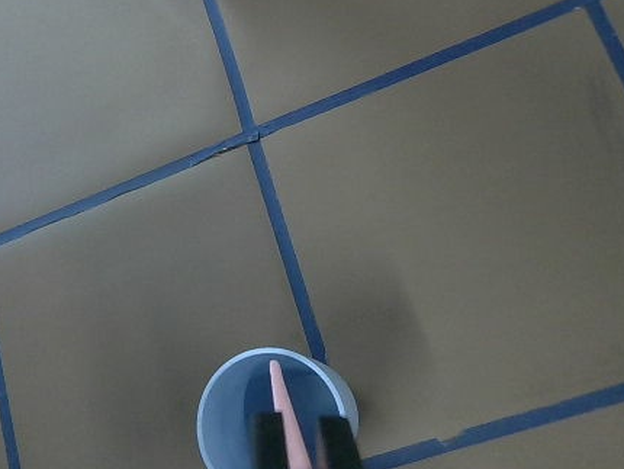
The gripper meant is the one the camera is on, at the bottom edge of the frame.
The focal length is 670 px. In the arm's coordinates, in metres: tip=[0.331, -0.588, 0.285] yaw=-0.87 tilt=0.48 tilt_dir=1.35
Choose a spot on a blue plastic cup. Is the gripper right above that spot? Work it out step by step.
Blue plastic cup: at (238, 394)
Spot straight below the gripper: (410, 427)
Gap right in the picture ≈ -0.090 m
Gap up in the picture ≈ 0.021 m
Picture right, in the arm's axes = (cos(yaw), sin(yaw)) = (cos(-0.87), sin(-0.87)) = (0.645, -0.764)
Picture up, in the arm's axes = (-sin(yaw), cos(yaw)) = (0.764, 0.645)
Move = gap right × picture right + gap up × picture up = -0.090 × (0.645, -0.764) + 0.021 × (0.764, 0.645) = (-0.042, 0.082) m
Goal = tip + move = (0.331, -0.588) + (-0.042, 0.082) = (0.289, -0.506) m
Length of the move = √((-0.042)² + 0.082²) = 0.092 m
Lined up (within 0.02 m)? 0.092 ≥ 0.02, so no
